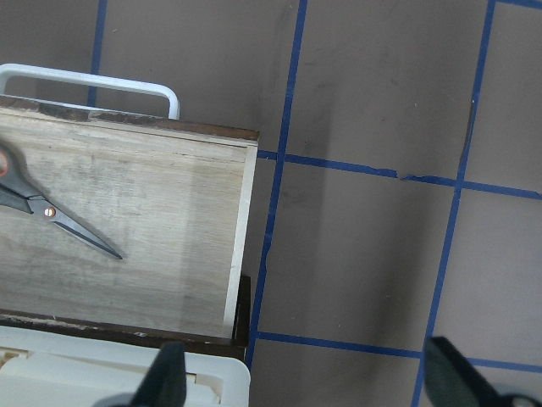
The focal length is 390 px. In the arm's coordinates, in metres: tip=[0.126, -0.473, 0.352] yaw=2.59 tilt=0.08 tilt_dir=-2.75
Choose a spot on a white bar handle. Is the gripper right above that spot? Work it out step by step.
White bar handle: at (8, 69)
Spot straight below the gripper: (272, 238)
Offset right in the picture ≈ -0.234 m
Offset up in the picture ≈ 0.174 m
Picture right, in the arm's axes = (cos(yaw), sin(yaw)) = (cos(2.59), sin(2.59)) = (-0.852, 0.524)
Picture up, in the arm's axes = (-sin(yaw), cos(yaw)) = (-0.524, -0.852)
Move = offset right × picture right + offset up × picture up = -0.234 × (-0.852, 0.524) + 0.174 × (-0.524, -0.852) = (0.108, -0.271) m
Goal = tip + move = (0.126, -0.473) + (0.108, -0.271) = (0.234, -0.744) m
Distance to move = √(0.108² + (-0.271)²) = 0.292 m
Lined up (within 0.02 m)? 0.292 ≥ 0.02, so no
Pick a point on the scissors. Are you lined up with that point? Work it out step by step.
Scissors: at (19, 195)
Spot straight below the gripper: (272, 238)
Offset right in the picture ≈ -0.245 m
Offset up in the picture ≈ 0.064 m
Picture right, in the arm's axes = (cos(yaw), sin(yaw)) = (cos(2.59), sin(2.59)) = (-0.852, 0.524)
Picture up, in the arm's axes = (-sin(yaw), cos(yaw)) = (-0.524, -0.852)
Move = offset right × picture right + offset up × picture up = -0.245 × (-0.852, 0.524) + 0.064 × (-0.524, -0.852) = (0.175, -0.183) m
Goal = tip + move = (0.126, -0.473) + (0.175, -0.183) = (0.301, -0.656) m
Distance to move = √(0.175² + (-0.183)²) = 0.253 m
Lined up (within 0.02 m)? 0.253 ≥ 0.02, so no
